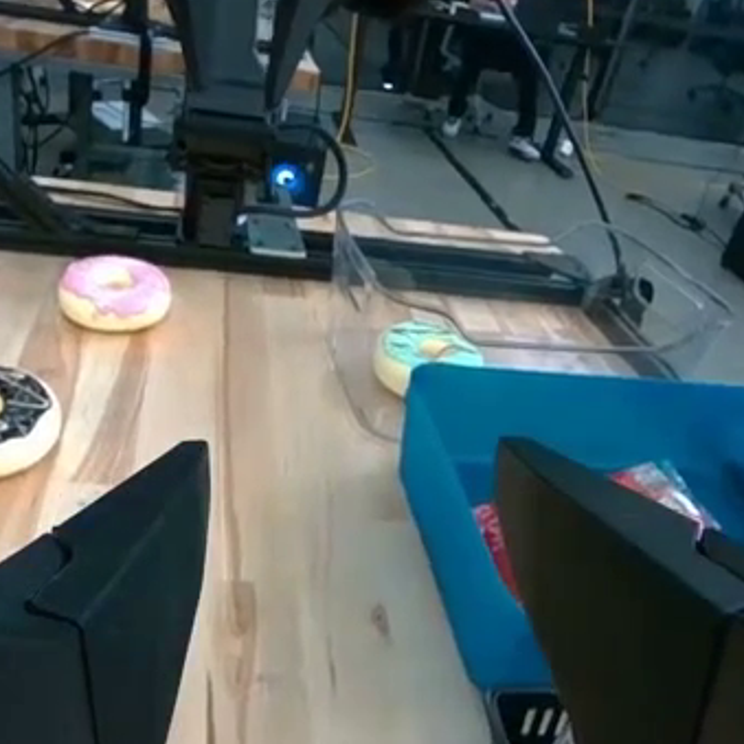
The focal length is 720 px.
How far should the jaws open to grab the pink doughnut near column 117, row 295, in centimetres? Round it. 8cm
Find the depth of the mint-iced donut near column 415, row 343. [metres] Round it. 0.50m
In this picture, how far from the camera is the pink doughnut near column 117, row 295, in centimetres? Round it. 53cm
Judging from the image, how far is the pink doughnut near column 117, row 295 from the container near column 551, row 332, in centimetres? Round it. 38cm
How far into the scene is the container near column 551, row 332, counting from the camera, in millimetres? 644mm
